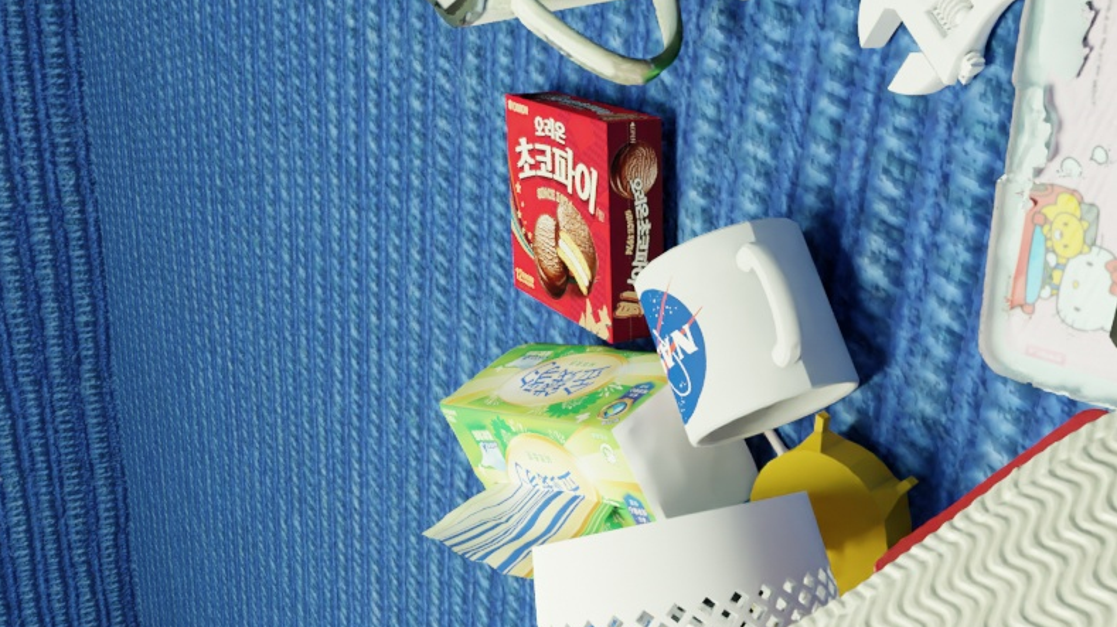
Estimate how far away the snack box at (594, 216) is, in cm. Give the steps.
Edges: (601, 102), (601, 339)
True size ≈ 15.1 cm
Size in the image = 339 - 102 = 237 px
Focal length ≈ 1300 px
Distance = focal length · true size / size in the image = 1300 · 15.1 / 237 = 82.8 cm
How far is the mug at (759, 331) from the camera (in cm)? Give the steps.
Edges: (706, 233), (778, 428)
True size ≈ 10.5 cm
Size in the image = √((778 - 706)² + (428 - 233)²) = 208 px
Distance = focal length · true size / size in the image = 1300 · 10.5 / 208 = 65.6 cm
